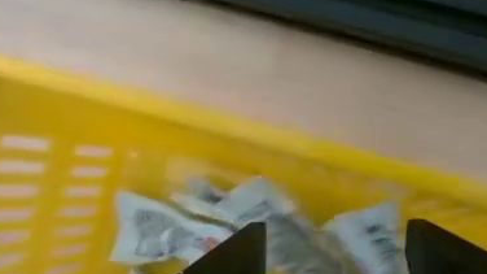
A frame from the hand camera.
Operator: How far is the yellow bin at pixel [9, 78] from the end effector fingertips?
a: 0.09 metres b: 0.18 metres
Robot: a: 0.09 metres
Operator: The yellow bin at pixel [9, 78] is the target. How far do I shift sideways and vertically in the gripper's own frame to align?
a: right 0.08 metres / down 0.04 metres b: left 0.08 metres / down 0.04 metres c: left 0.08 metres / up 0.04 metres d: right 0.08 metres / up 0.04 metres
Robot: c: left 0.08 metres / up 0.04 metres
